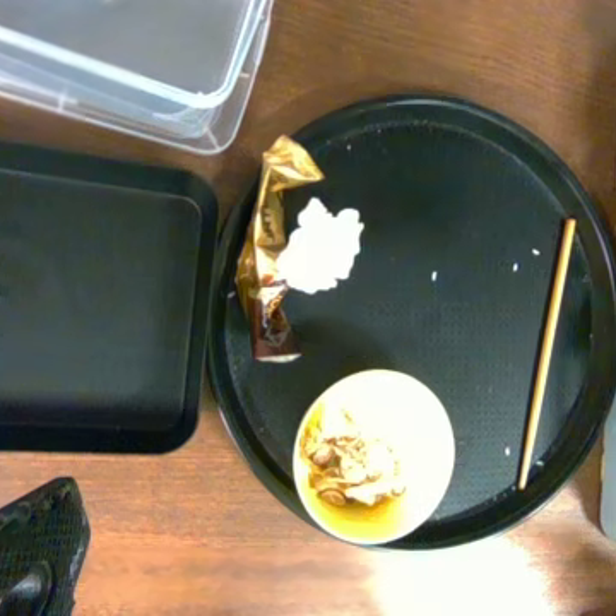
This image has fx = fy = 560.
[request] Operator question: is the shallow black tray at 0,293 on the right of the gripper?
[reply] No
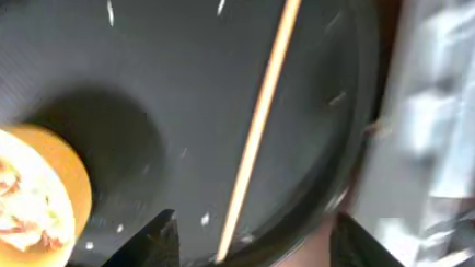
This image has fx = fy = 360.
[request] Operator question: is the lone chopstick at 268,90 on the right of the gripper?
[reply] Yes
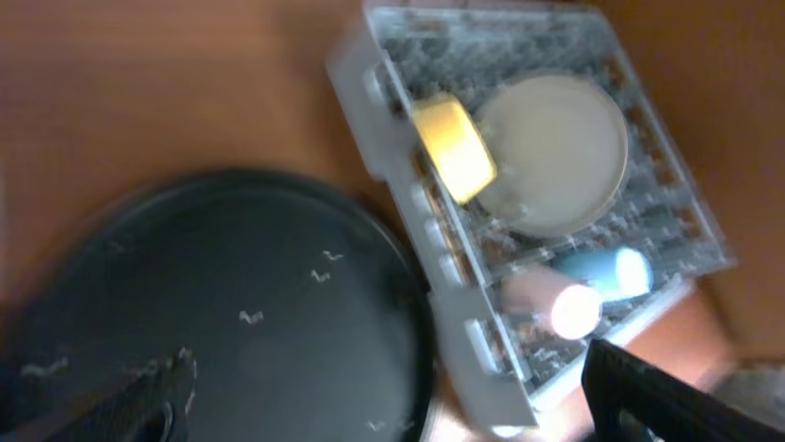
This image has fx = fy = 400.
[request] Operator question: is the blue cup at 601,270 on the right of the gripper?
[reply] Yes
